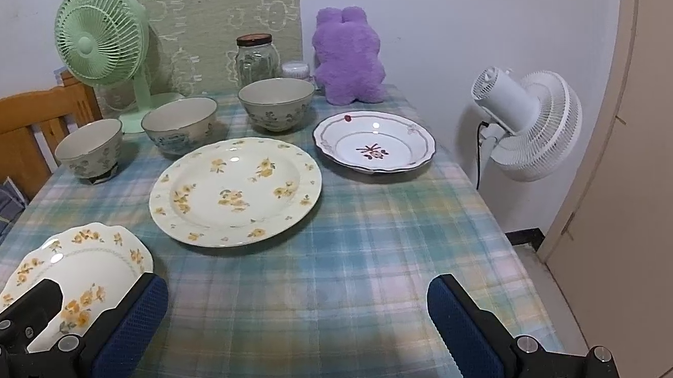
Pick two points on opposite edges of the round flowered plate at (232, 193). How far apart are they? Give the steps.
Actual span ≈ 20.1 cm
Edges: (152, 215), (319, 169)
Span in pixels = √((319 − 152)² + (215 − 169)²) = 173 px
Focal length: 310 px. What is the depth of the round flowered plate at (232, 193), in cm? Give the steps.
Distance from the camera = focal length × actual span / span in pixels = 310 × 20.1 / 173 = 36.0 cm
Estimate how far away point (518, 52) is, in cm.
64.7
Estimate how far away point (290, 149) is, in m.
0.413
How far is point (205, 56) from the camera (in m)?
0.664
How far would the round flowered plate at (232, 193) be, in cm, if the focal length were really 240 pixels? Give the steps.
Distance from the camera = focal length × actual span / span in pixels = 240 × 20.1 / 173 = 27.9 cm
